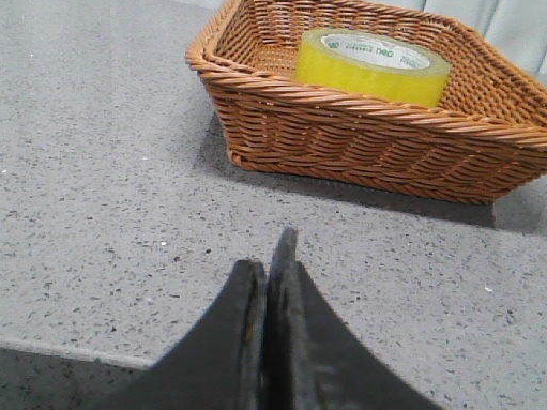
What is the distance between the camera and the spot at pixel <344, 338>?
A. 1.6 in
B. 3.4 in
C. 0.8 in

B. 3.4 in

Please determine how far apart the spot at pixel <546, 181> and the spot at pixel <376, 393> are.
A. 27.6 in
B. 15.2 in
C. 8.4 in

B. 15.2 in

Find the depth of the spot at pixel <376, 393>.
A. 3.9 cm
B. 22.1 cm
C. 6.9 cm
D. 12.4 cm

C. 6.9 cm

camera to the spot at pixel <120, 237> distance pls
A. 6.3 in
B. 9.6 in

B. 9.6 in

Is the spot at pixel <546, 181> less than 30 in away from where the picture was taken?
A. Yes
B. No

A. Yes

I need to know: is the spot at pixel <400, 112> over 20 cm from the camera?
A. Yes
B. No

A. Yes

